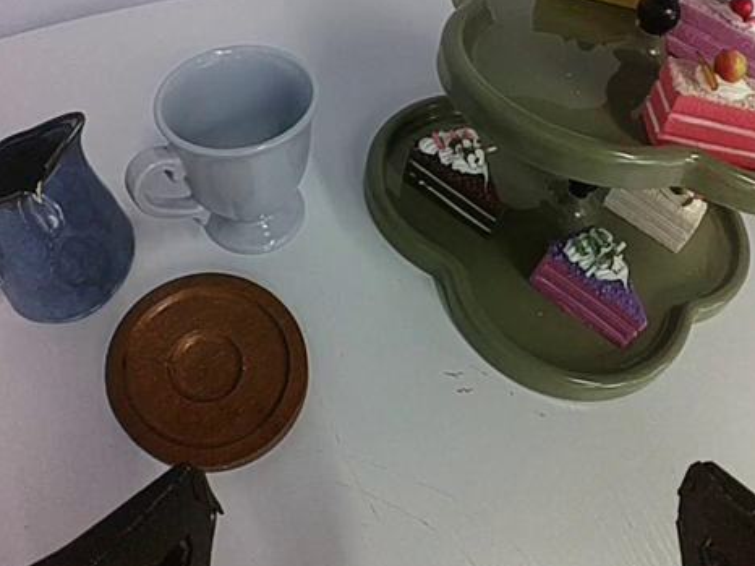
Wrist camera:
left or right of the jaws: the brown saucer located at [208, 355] Left!
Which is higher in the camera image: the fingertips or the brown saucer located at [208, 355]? The brown saucer located at [208, 355] is higher in the camera image.
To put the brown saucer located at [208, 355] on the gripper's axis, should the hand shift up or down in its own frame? The gripper should go down.
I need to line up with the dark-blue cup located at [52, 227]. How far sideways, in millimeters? 203 millimeters left.
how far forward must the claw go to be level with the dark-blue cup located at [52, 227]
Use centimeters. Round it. Looks like 14 centimeters.
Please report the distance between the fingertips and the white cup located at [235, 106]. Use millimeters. About 267 millimeters.
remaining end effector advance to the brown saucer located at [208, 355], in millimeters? Approx. 146 millimeters.
